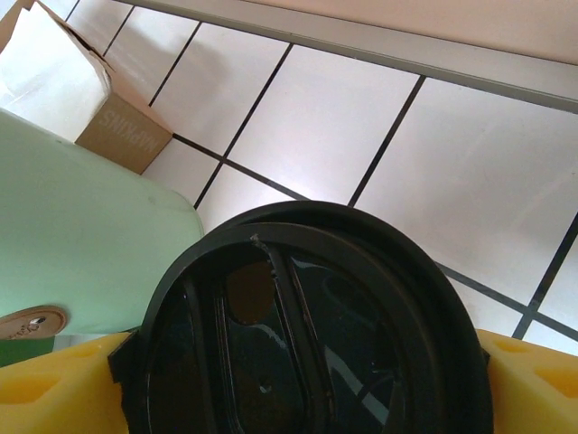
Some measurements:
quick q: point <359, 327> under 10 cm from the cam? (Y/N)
Y
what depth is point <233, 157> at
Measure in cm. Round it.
approximately 25 cm
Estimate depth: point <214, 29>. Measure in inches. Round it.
approximately 12 in
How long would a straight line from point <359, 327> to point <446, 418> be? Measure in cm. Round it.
approximately 2 cm
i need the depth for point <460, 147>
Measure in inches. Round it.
approximately 8 in
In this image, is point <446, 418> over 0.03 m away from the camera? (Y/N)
Y
